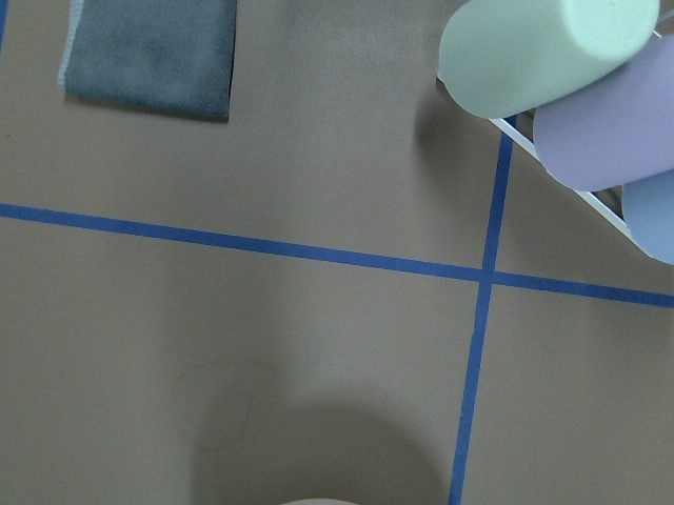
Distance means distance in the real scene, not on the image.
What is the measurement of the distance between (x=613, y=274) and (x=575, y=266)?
31 millimetres

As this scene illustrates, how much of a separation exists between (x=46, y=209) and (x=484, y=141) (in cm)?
33.9

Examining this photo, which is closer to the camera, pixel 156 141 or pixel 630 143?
pixel 630 143

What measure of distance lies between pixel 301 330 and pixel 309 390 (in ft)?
0.153

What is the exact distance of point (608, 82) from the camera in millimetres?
251

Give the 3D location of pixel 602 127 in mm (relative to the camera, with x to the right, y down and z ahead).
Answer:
(143, -67, 262)

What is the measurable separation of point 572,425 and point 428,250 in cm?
17.7

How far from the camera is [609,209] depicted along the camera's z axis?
36.8cm

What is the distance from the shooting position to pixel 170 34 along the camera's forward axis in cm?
36.0

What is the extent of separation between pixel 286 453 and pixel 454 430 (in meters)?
0.131

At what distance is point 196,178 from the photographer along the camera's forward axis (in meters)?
0.372

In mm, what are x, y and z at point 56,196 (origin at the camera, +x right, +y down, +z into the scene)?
(-214, -42, 370)

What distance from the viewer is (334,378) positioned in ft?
1.232

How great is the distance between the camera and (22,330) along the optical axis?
14.58 inches

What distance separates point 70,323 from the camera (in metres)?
0.371

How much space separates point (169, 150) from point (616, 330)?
1.224ft

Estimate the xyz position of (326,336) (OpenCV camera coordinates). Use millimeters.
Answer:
(-9, 66, 375)

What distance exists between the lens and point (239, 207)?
1.224ft

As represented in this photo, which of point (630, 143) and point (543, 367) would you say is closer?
point (630, 143)

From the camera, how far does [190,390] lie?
1.225ft
